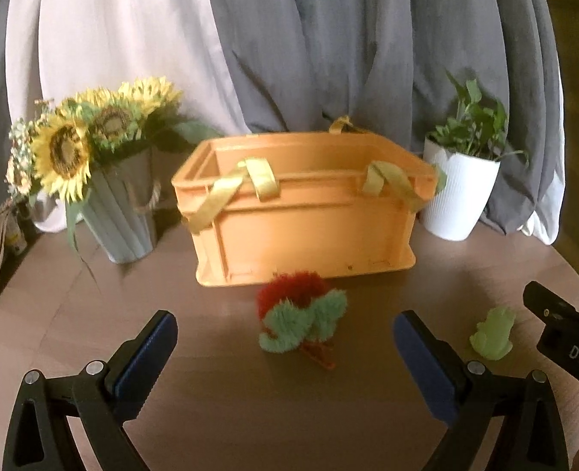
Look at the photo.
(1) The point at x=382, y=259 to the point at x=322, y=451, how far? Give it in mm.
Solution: 241
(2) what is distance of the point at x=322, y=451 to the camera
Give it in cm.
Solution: 16.0
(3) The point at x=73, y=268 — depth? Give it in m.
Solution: 0.341
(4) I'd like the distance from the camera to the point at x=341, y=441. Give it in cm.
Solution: 16.7
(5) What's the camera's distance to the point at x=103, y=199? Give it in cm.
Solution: 27.9
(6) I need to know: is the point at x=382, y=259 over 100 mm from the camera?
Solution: Yes
